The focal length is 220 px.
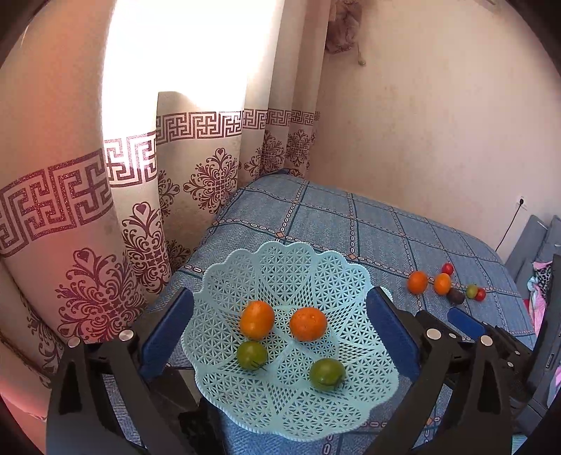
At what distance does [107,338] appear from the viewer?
0.503 feet

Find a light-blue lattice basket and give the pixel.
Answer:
(316,266)

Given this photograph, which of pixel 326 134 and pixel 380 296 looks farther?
pixel 326 134

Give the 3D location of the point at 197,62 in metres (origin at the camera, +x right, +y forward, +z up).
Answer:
(-0.134, 0.259, 0.277)

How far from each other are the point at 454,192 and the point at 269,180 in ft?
3.67

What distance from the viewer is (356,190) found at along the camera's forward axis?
1.15m

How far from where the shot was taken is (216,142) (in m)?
0.35

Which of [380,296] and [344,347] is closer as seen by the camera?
[380,296]

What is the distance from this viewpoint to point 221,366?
160mm

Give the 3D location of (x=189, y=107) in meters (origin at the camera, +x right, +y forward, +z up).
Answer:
(-0.148, 0.298, 0.204)

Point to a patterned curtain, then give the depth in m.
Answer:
(105, 210), 0.124 m

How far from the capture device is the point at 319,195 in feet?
1.69

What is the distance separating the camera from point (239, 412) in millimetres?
114

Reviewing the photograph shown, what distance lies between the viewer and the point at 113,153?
0.471 ft

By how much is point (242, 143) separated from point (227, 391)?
1.566 ft

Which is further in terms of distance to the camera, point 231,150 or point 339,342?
point 231,150

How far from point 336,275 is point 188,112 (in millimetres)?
341

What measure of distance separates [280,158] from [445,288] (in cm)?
55.7

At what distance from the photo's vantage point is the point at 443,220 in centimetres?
102.9
